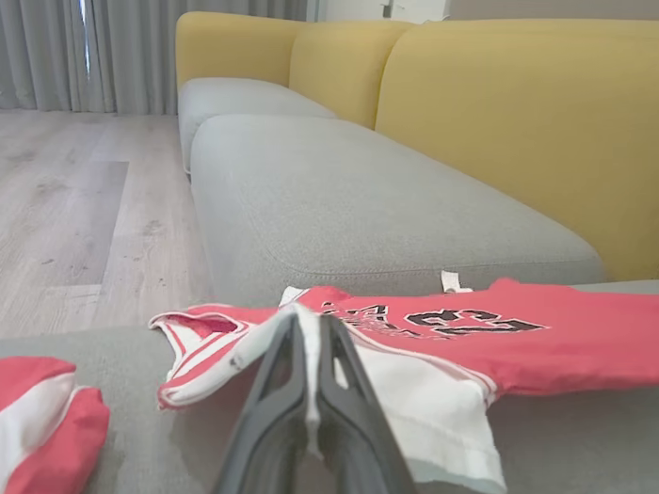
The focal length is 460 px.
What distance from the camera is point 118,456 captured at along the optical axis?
22.6cm

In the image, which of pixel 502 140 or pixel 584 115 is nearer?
pixel 584 115

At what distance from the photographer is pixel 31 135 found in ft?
7.821

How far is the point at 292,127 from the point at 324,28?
1136 millimetres

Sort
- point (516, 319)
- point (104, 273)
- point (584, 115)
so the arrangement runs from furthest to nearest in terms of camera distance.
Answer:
point (104, 273)
point (584, 115)
point (516, 319)

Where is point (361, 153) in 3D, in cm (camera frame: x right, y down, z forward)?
(7.1, -20.5, 105.6)

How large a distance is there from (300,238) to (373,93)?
46.37 inches

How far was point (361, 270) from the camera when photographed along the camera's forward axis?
0.585 m

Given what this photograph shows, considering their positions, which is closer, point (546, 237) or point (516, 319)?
point (516, 319)

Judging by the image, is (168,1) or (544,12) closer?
(544,12)

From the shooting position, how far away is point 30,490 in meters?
0.156

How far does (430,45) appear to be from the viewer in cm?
134.9

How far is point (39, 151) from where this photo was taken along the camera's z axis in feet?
7.000

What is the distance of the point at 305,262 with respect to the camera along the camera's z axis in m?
0.581

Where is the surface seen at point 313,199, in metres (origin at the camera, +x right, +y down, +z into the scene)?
(-0.025, -0.074, 0.732)

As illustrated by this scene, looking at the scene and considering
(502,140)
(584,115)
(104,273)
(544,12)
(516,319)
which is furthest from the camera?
(544,12)

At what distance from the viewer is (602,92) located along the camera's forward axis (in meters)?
0.812

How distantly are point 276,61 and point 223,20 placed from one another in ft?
1.112

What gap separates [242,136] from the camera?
1152mm

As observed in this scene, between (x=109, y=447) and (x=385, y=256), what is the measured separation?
1.412 feet

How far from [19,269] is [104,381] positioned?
1.063 meters

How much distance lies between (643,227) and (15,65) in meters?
3.499

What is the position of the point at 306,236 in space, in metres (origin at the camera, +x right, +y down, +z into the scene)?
(-0.031, -0.013, 0.624)
